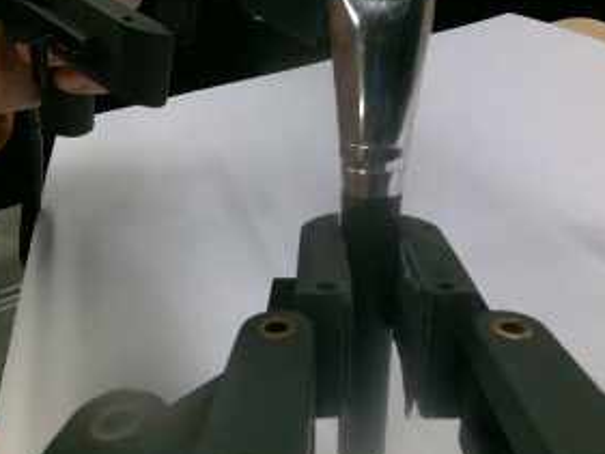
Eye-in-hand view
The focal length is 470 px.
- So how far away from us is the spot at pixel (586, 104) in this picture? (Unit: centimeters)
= 33.7
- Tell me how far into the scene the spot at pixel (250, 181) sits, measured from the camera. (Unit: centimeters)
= 32.2
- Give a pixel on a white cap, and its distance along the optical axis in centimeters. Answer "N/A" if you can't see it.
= N/A
